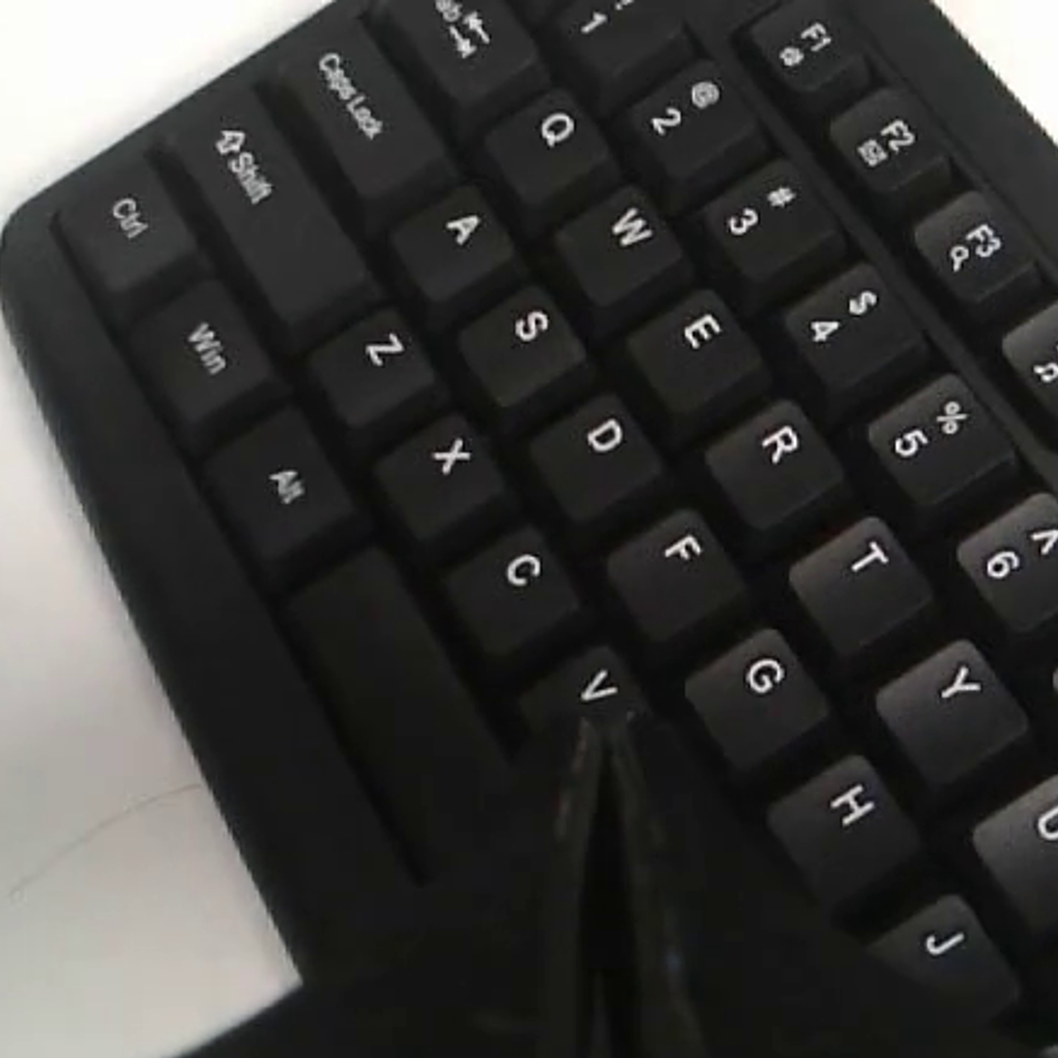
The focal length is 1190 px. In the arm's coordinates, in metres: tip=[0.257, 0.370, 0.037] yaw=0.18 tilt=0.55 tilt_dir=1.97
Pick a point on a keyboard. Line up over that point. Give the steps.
Keyboard: at (516, 364)
Spot straight below the gripper: (624, 845)
Gap right in the image ≈ -0.016 m
Gap up in the image ≈ 0.064 m
Image right, in the arm's axes = (cos(yaw), sin(yaw)) = (cos(0.18), sin(0.18)) = (0.984, 0.179)
Image up, in the arm's axes = (-sin(yaw), cos(yaw)) = (-0.179, 0.984)
Move = gap right · image right + gap up · image up = -0.016 · (0.984, 0.179) + 0.064 · (-0.179, 0.984) = (-0.027, 0.060) m
Target = tip + move = (0.257, 0.370) + (-0.027, 0.060) = (0.230, 0.430) m
Distance to move = √((-0.027)² + 0.060²) = 0.066 m
Lined up already (within 0.02 m)? 0.066 ≥ 0.02, so no
